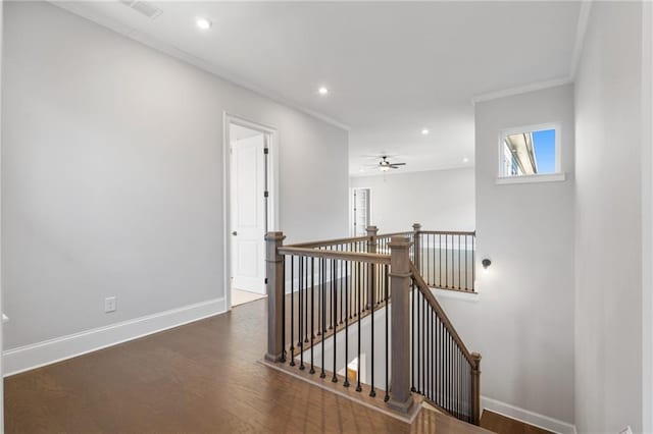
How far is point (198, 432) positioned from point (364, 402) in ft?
3.28

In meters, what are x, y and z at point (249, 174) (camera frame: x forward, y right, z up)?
(4.55, -1.16, 0.64)

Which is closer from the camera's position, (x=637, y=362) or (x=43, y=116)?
(x=637, y=362)

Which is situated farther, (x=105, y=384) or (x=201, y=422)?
(x=105, y=384)

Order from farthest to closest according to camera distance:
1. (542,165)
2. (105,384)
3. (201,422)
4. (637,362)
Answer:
(542,165), (105,384), (201,422), (637,362)

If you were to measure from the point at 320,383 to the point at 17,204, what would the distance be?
102 inches

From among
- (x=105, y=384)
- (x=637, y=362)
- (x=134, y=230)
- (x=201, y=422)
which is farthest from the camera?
(x=134, y=230)

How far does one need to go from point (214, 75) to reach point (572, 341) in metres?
5.69

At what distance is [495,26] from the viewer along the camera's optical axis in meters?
2.85

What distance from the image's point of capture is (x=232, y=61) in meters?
3.43

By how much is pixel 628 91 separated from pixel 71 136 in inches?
148

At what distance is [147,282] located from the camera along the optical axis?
298 centimetres

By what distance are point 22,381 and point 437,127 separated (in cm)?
664

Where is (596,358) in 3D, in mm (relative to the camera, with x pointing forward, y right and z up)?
(2387, 2122, -1111)

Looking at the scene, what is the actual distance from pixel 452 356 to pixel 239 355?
2342 mm

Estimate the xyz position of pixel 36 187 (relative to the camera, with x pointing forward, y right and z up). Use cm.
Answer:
(234, -224, 22)

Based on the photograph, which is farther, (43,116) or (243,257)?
(243,257)

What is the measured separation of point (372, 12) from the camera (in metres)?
2.63

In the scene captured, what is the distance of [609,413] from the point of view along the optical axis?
1889 mm

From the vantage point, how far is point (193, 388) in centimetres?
212

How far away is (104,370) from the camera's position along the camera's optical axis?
2342 mm

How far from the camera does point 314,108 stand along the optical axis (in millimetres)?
4926

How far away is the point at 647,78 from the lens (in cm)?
122
